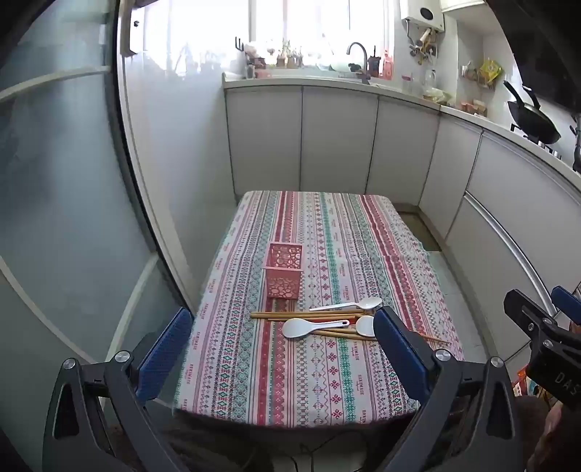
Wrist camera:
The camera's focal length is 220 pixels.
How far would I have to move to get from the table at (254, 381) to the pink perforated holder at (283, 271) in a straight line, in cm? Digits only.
21.3
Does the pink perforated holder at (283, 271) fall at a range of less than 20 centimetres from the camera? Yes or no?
No.
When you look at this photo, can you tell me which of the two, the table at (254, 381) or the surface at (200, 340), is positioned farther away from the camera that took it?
surface at (200, 340)
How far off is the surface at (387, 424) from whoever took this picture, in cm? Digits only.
27.9
